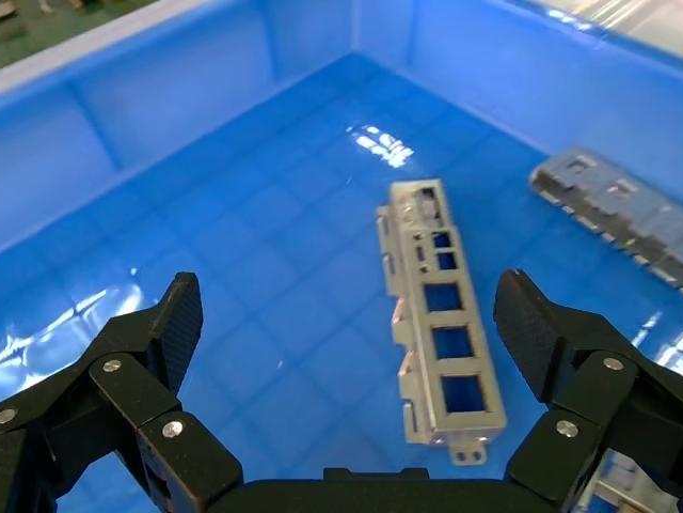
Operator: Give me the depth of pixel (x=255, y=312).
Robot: Depth: 22.4 centimeters.
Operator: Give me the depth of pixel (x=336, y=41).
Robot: Depth: 33.4 centimeters.
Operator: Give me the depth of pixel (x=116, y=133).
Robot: Depth: 25.9 centimeters.
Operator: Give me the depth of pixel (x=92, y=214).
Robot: Depth: 26.4 centimeters.
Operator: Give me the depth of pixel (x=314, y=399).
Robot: Depth: 19.9 centimeters.
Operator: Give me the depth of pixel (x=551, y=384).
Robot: Depth: 12.6 centimeters.
